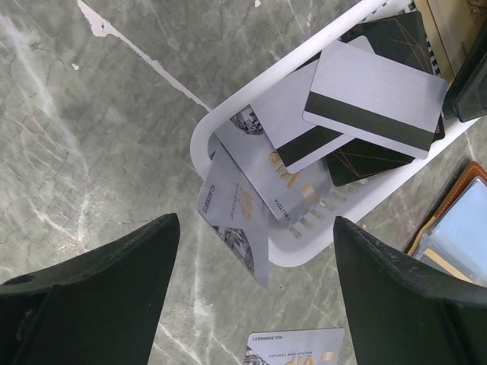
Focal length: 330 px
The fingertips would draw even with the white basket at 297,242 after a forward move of 23 mm.
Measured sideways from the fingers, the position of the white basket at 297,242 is 24 mm right.
